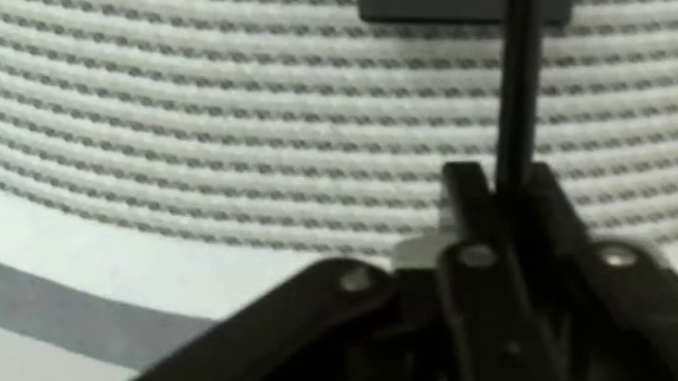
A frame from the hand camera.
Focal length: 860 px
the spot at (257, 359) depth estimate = 4.1 inches
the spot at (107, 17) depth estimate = 8.1 inches
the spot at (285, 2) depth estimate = 7.7 inches
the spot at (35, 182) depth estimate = 9.2 inches
